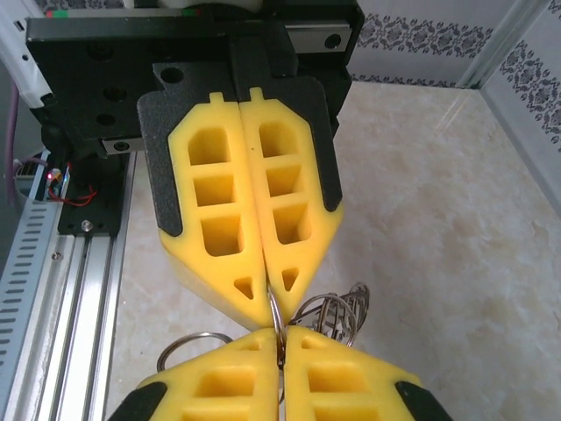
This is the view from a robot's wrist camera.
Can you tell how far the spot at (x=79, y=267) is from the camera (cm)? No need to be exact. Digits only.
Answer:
41
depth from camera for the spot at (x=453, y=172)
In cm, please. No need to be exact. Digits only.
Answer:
61
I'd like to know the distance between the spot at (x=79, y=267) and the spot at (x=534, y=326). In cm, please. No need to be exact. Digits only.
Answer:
61
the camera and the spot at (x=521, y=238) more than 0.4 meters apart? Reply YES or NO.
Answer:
YES
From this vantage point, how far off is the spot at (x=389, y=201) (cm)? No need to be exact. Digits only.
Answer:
55
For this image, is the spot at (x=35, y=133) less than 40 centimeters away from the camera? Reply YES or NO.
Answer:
NO
